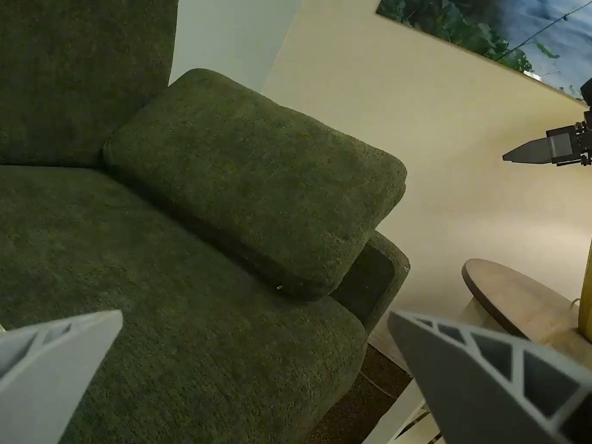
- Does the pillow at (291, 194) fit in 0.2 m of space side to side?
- No
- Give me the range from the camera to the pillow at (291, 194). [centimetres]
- 61.4 cm
